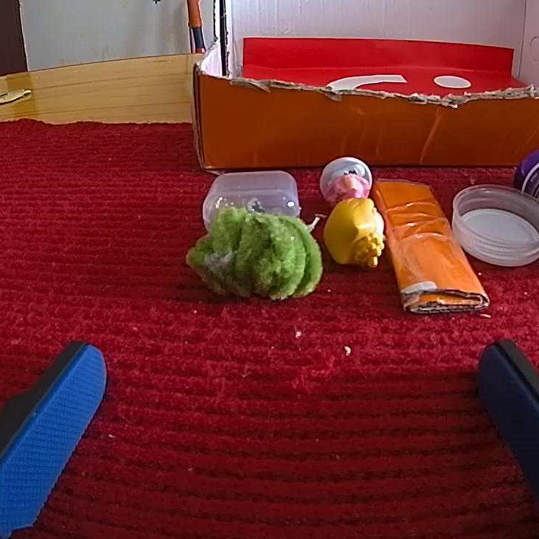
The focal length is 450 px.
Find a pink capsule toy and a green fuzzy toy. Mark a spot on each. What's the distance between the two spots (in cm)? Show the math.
Pink capsule toy: pixel (346, 181), depth ~ 16.6 cm
Green fuzzy toy: pixel (255, 254), depth ~ 12.4 cm
Offset across the image ~ 3.9 cm
Depth offset = 16.6 - 12.4 = 4.2 cm
Distance = sqrt(offset across the image**2 + depth offset**2) = sqrt(3.9**2 + 4.2**2) = 5.7 cm
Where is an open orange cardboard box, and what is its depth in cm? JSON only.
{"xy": [429, 136], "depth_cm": 19.7}
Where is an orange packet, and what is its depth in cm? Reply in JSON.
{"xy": [429, 247], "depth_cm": 14.6}
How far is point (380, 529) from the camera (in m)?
0.07
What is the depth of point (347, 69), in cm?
37.8
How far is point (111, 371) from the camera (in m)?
0.10
